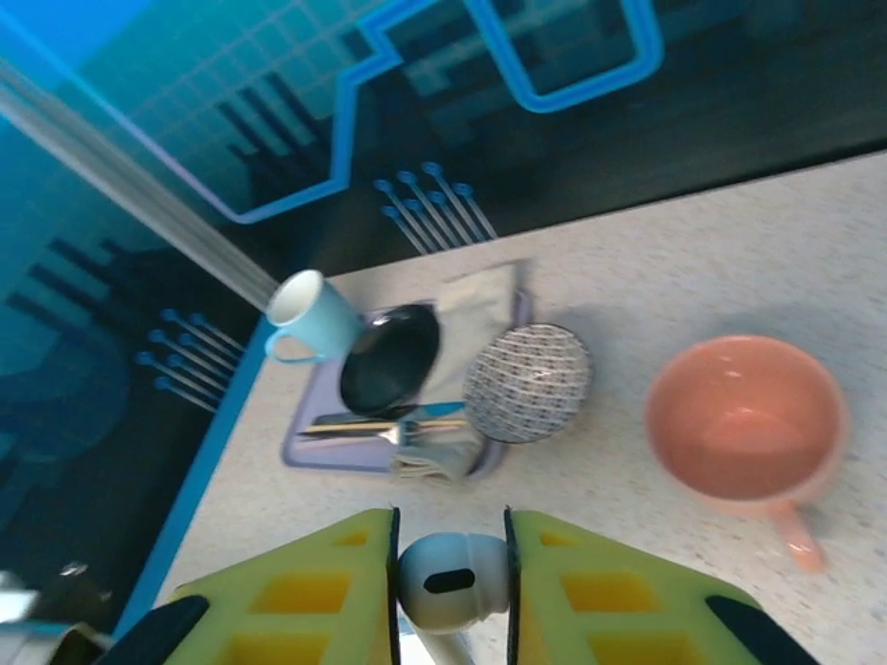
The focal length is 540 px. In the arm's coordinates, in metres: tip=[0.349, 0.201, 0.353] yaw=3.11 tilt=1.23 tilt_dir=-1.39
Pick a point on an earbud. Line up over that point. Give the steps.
Earbud: pixel (453, 574)
Spot straight below the gripper: (453, 539)
Gap right in the picture ≈ 0.005 m
Gap up in the picture ≈ -0.009 m
Picture right, in the arm's axes = (cos(yaw), sin(yaw)) = (cos(3.11), sin(3.11)) = (-1.000, 0.032)
Picture up, in the arm's axes = (-sin(yaw), cos(yaw)) = (-0.032, -1.000)
Move = gap right · picture right + gap up · picture up = 0.005 · (-1.000, 0.032) + (-0.009) · (-0.032, -1.000) = (-0.005, 0.009) m
New position = tip + move = (0.349, 0.201) + (-0.005, 0.009) = (0.344, 0.210) m
Length of the move = √((-0.005)² + 0.009²) = 0.010 m
Lined up to begin with (within 0.02 m)? 0.010 < 0.02, so yes
